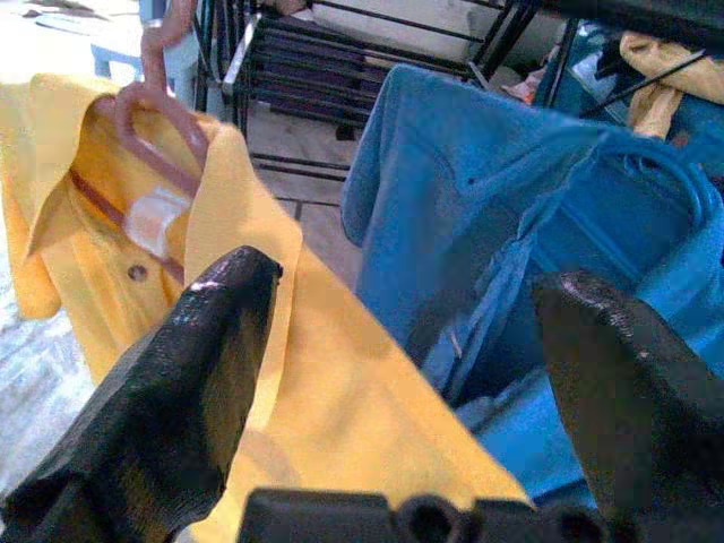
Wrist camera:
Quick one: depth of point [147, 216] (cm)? 22.1
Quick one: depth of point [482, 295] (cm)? 31.4
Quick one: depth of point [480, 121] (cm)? 27.8
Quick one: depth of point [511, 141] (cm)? 26.9
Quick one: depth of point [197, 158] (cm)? 19.0
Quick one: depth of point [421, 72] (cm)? 29.4
